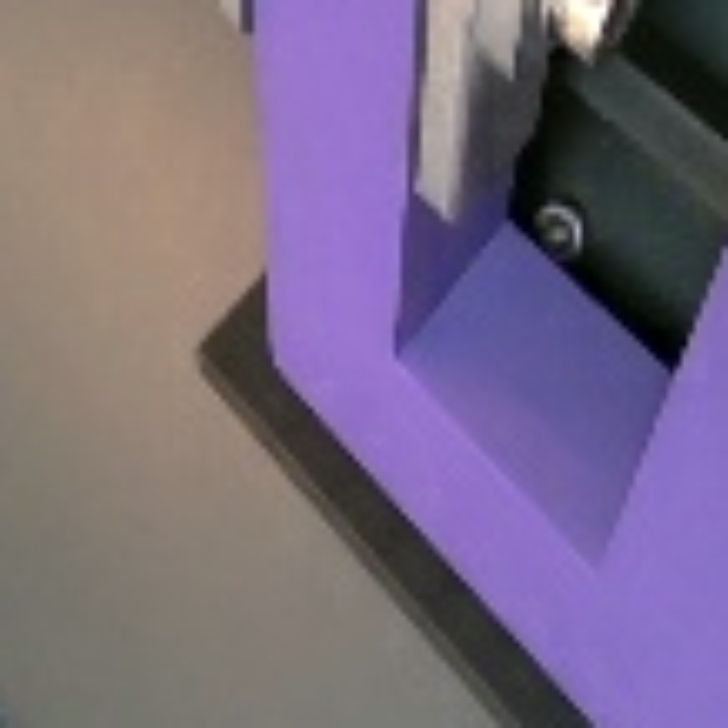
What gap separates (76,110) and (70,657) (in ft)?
0.384

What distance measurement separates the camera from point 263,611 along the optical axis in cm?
26.0

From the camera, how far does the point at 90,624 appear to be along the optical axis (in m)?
0.293

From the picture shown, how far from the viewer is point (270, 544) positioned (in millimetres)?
257

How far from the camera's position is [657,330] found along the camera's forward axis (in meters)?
0.197

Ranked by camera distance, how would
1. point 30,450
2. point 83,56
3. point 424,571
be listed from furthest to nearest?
1. point 30,450
2. point 83,56
3. point 424,571

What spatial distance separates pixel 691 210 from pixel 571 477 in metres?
0.050

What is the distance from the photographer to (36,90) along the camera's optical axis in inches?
10.95

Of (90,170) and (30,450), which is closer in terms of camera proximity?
(90,170)

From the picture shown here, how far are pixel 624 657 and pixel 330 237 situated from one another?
0.067m

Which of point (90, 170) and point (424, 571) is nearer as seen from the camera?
point (424, 571)

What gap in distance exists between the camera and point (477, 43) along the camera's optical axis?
0.119 metres

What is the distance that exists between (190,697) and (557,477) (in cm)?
14.5

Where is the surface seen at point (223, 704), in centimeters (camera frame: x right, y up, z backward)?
(-3.6, -6.5, -27.1)

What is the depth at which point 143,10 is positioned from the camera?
0.840ft

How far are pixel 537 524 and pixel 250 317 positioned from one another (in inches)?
2.97

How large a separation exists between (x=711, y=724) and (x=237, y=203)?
0.140 metres

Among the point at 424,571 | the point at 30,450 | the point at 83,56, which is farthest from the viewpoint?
the point at 30,450

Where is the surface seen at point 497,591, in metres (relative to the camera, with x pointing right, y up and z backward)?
(0.023, -0.029, -0.184)

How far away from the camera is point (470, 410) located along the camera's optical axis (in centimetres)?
16.9

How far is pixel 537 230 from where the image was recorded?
199mm

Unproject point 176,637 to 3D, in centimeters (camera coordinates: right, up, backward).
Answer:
(-4.9, -5.4, -27.7)

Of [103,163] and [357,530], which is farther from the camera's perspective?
[103,163]
